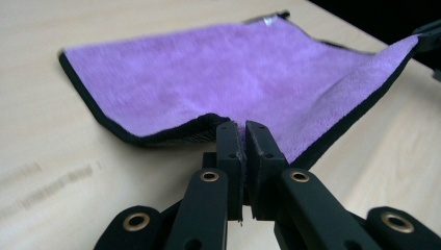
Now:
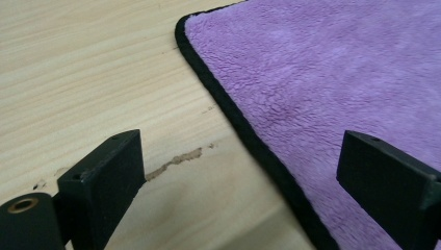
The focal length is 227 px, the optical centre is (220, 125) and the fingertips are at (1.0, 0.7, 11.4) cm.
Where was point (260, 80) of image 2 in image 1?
[113, 86]
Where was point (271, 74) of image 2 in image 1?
[122, 83]
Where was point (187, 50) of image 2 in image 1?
[67, 66]
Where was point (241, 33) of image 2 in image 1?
[107, 59]
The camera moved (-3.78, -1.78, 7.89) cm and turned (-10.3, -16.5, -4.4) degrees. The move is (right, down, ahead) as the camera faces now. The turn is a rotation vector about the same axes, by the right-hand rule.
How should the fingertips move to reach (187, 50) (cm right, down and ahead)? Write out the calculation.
Match in image 1: (67, 66)
Lens distortion: too large to triangulate
Estimated depth ~ 16.4 cm
Right of the camera = (x - centre x) * depth / focal length = (187 - 220) * 16.4 / 227 = -2.4 cm
Down from the camera = (y - centre y) * depth / focal length = (50 - 125) * 16.4 / 227 = -5.4 cm
From the fingertips = (right, down, depth) - fingertips = (-2.4, -5.4, 16.4) - (1.0, 0.7, 11.4) = (-3.4, -6.1, 5.0) cm
Between the fingers? no
